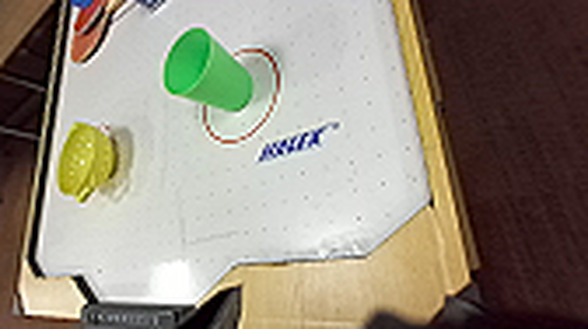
Question: Length of the green cup (longest side)? Give it in inches. Round it.
Answer: I'd guess 4 in.

Question: How about the green cup, does it exceed 1.3 in across? Yes or no?
Answer: yes

